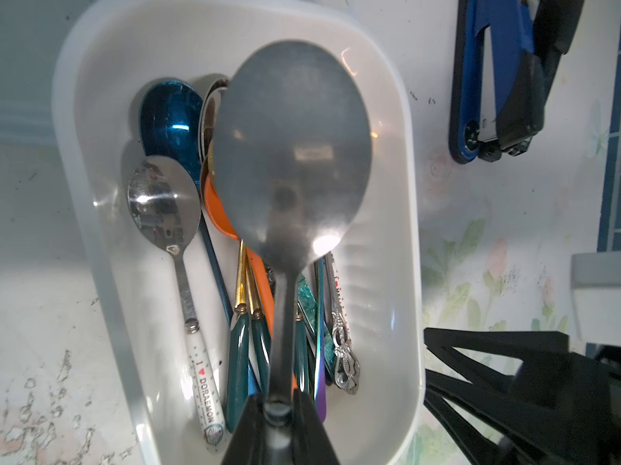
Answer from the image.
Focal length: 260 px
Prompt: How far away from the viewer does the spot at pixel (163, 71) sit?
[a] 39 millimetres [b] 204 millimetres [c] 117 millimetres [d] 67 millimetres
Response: [c] 117 millimetres

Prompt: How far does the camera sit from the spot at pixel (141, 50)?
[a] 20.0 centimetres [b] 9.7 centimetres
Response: [b] 9.7 centimetres

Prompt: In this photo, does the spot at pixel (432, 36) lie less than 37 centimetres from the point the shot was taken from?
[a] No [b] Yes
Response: [b] Yes

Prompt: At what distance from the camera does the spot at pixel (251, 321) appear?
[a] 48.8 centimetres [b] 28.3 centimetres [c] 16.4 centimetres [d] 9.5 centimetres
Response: [c] 16.4 centimetres

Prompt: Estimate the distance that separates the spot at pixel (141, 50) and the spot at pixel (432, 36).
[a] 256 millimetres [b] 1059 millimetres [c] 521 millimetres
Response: [a] 256 millimetres

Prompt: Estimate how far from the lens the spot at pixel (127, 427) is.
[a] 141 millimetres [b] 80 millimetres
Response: [a] 141 millimetres

